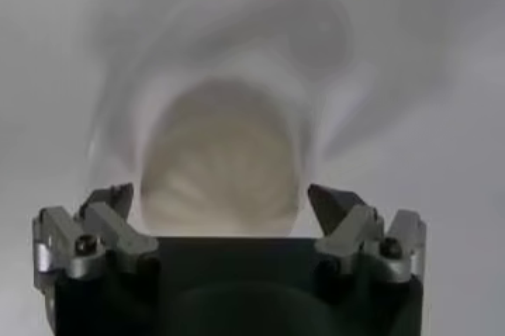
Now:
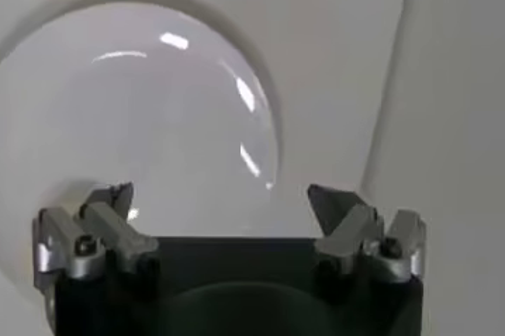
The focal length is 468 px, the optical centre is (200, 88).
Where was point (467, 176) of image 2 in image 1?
out of view
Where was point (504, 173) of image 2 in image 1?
out of view
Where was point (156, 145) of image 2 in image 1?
[428, 195]
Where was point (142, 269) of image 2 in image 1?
on the gripper
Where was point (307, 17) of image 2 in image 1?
out of view
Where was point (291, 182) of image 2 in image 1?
out of view
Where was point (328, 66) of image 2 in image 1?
out of view
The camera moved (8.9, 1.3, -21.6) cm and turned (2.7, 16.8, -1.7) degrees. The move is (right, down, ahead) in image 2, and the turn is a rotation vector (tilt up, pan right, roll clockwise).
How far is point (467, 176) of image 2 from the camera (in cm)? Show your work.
In image 1: out of view, so can't triangulate
Depth by eye ≈ 43.4 cm
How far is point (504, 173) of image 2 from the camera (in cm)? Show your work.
In image 1: out of view, so can't triangulate
Depth by eye ≈ 40.0 cm
